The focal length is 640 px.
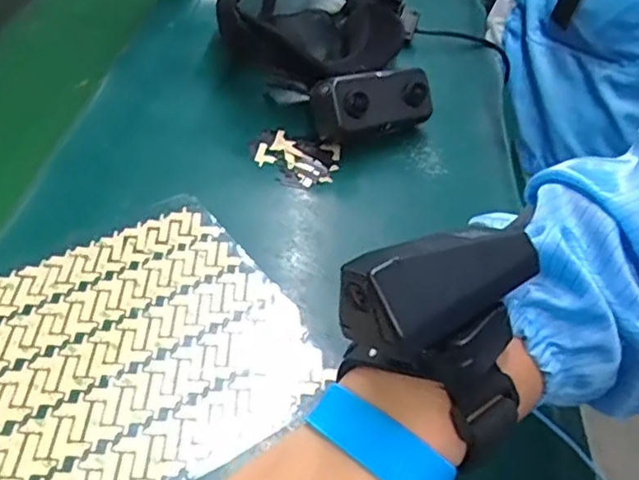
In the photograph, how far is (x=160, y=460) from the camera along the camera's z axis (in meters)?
0.313

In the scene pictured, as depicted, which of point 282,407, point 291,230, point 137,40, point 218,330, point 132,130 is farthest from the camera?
point 137,40

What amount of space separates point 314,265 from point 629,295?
212mm

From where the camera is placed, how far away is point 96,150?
47.8 cm

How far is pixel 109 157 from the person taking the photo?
1.565 ft

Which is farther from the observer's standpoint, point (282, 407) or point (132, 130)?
point (132, 130)

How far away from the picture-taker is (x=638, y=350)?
0.820 ft

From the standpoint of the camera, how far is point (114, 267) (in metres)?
0.397

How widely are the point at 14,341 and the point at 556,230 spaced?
28.3 cm

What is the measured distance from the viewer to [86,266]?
0.395 meters

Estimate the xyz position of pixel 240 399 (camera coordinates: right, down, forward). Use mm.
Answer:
(-42, 85, 344)

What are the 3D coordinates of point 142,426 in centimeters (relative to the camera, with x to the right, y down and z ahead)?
(-9.0, 9.4, 32.5)

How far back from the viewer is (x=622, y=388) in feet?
0.866

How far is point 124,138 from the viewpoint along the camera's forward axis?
0.497 metres

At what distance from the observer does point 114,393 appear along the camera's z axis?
0.336 m

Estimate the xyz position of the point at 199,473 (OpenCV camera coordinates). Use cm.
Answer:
(-5.7, 11.2, 30.8)

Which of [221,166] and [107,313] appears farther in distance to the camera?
[221,166]

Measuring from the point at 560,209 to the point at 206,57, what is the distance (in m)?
0.412

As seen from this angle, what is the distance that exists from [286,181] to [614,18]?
453 mm

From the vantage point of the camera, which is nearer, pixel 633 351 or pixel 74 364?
pixel 633 351

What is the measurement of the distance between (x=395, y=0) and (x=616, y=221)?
0.406 meters

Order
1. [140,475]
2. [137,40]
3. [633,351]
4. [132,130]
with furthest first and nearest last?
[137,40] > [132,130] > [140,475] > [633,351]

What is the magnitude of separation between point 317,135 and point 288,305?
0.178 metres
